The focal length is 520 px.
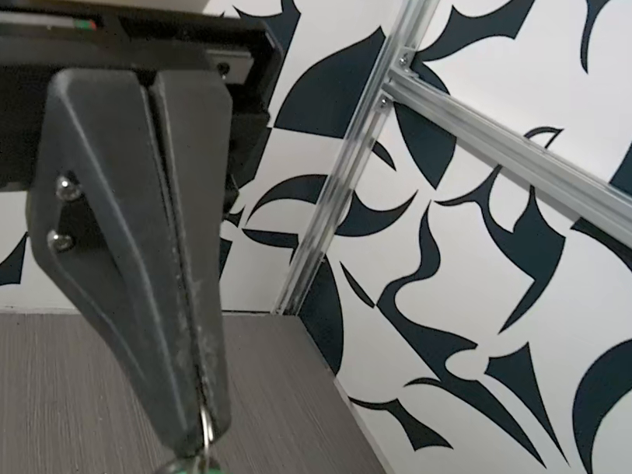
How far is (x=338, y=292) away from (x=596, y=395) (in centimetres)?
38.8

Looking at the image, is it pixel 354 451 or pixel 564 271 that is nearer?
pixel 564 271

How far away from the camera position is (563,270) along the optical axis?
61.6cm

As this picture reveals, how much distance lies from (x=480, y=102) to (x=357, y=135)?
0.636ft

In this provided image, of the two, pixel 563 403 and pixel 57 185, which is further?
pixel 563 403

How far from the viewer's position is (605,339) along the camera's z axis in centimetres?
58.3

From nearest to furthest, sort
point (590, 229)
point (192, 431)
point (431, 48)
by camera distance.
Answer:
point (192, 431), point (590, 229), point (431, 48)

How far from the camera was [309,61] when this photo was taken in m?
0.753

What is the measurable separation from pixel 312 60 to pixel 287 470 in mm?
512

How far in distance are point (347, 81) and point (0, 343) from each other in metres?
0.597

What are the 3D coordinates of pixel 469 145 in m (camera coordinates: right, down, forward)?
(0.178, -0.108, 0.711)

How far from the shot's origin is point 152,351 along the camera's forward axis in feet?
0.364

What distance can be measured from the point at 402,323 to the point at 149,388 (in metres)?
0.688

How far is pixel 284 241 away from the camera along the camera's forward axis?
0.912 meters

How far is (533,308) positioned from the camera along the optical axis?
2.102ft

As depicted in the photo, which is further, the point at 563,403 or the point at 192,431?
the point at 563,403

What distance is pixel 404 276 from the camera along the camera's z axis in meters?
0.786

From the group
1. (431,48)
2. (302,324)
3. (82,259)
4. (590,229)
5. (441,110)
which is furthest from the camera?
(302,324)

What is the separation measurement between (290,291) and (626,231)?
21.09 inches

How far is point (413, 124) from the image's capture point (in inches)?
30.85

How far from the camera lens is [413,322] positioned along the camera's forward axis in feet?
2.523

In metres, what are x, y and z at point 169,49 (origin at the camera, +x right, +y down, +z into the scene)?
(-0.039, -0.046, 0.131)

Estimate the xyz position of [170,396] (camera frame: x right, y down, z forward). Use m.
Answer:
(-0.032, 0.032, 0.109)
